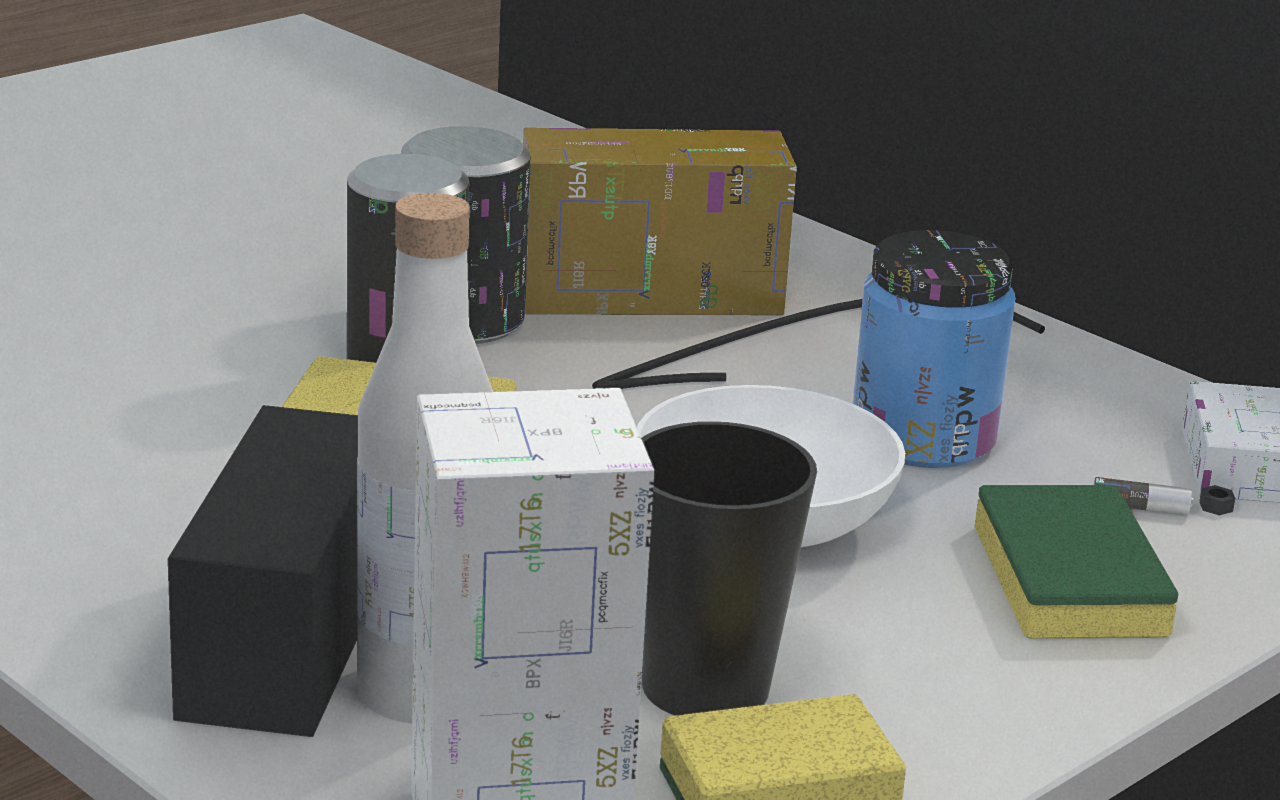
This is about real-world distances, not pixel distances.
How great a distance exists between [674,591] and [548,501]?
6.75 inches

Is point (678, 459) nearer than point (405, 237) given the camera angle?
No

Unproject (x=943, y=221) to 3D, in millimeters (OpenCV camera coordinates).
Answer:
(226, -133, 1876)

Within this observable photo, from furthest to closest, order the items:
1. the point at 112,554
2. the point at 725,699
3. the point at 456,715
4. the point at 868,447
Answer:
the point at 868,447 → the point at 112,554 → the point at 725,699 → the point at 456,715

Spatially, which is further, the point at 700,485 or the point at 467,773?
the point at 700,485

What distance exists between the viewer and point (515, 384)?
1.350 m

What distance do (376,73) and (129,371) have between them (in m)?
0.543

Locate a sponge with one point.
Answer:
[1074, 562]

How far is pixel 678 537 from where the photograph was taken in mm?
1066

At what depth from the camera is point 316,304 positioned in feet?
4.916

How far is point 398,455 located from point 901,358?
1.201ft

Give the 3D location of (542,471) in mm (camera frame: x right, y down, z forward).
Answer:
(-36, 26, 919)

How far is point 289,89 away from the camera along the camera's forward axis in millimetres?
1844

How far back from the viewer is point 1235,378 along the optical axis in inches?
67.84

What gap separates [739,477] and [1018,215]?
29.46 inches

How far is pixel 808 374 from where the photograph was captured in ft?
4.743

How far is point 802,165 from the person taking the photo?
1966 mm

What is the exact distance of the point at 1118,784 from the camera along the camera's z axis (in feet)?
3.693
